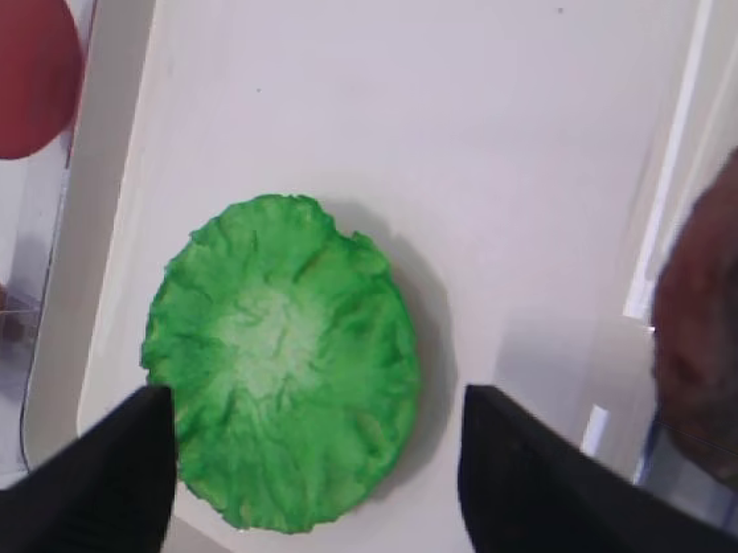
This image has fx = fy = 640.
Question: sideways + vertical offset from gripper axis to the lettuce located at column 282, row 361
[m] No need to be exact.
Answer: left: 0.01 meters and down: 0.04 meters

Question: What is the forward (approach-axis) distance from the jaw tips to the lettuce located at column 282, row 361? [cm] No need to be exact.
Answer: approx. 10 centimeters

